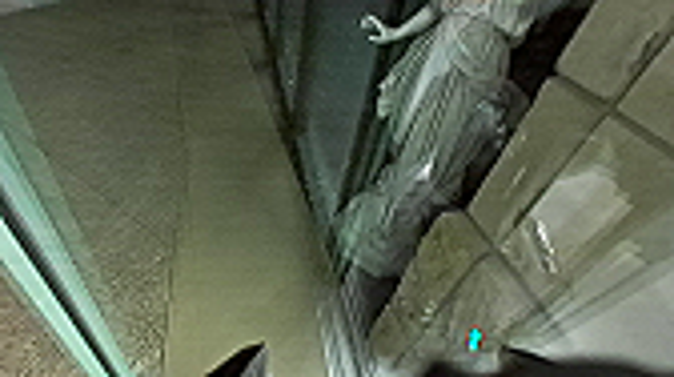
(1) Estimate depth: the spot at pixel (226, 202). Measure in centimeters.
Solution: 164.0 cm
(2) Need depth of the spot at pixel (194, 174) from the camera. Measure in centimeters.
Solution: 172.4 cm
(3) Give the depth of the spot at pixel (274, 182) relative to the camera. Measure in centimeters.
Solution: 174.9 cm
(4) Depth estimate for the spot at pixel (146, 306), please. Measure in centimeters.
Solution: 129.8 cm
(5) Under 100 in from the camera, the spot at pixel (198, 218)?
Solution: yes
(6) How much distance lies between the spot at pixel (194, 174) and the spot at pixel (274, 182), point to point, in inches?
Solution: 14.9 in
